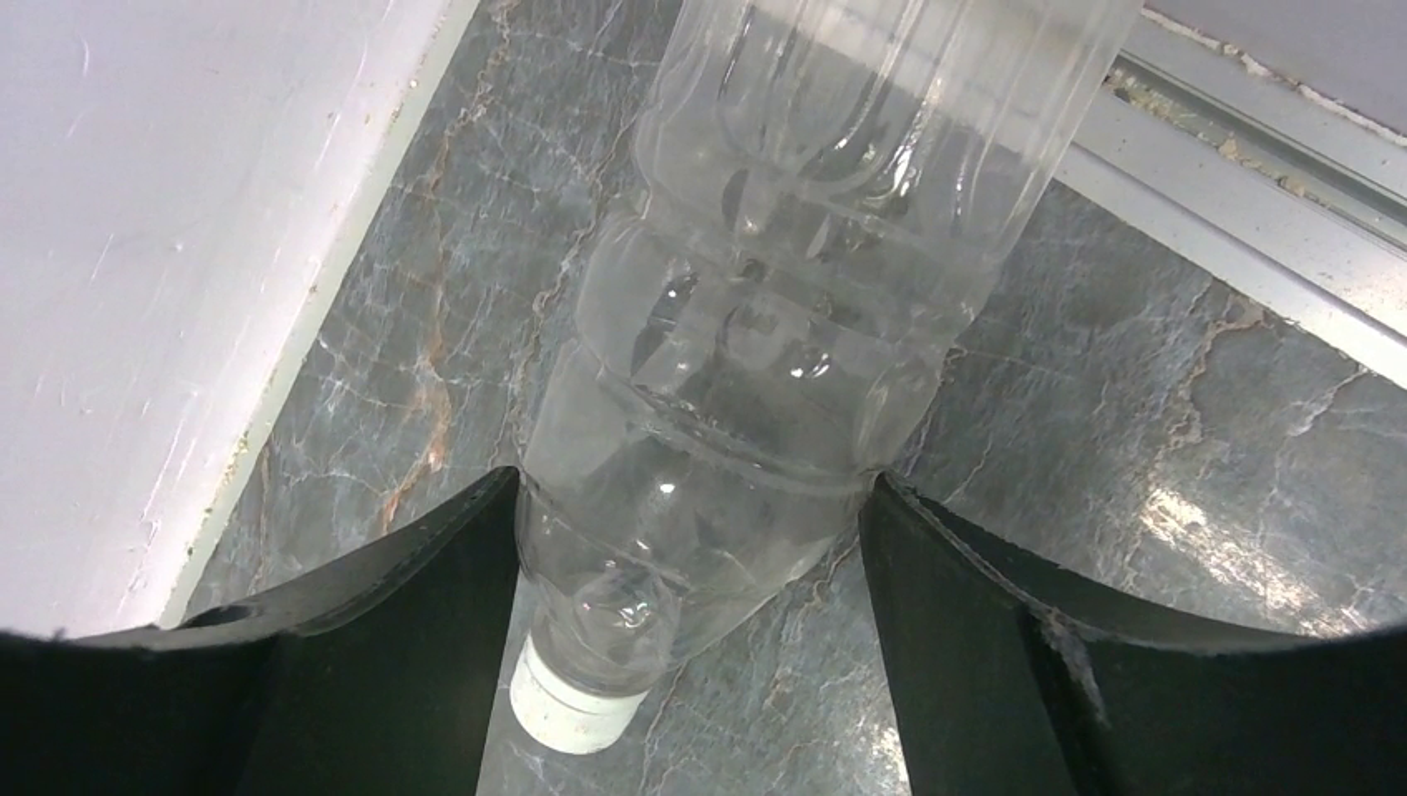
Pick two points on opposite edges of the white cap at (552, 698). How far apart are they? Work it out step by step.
True size ≈ 2.7 cm
Edge pixels: (512, 679), (623, 731)
Size in the image = sqrt((623 - 512)^2 + (731 - 679)^2) = 123 px
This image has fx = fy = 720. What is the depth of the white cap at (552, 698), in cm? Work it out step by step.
Depth = focal length * true size / size in the image = 720 * 2.7 / 123 = 15.8 cm
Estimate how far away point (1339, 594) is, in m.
0.127
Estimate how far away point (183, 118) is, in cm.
19.0
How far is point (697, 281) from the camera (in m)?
0.128
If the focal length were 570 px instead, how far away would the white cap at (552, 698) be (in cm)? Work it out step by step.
Depth = focal length * true size / size in the image = 570 * 2.7 / 123 = 12.5 cm
